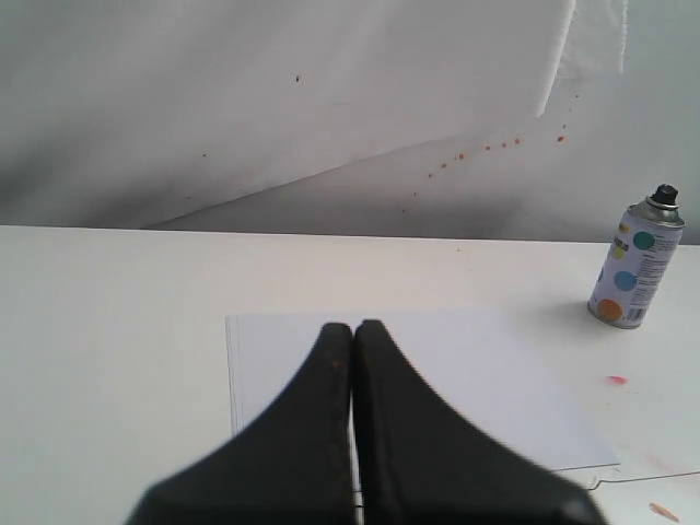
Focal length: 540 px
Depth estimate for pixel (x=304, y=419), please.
7.6 cm
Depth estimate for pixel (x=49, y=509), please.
34.4 cm
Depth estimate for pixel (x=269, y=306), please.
56.8 cm
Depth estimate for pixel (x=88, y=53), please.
64.1 cm
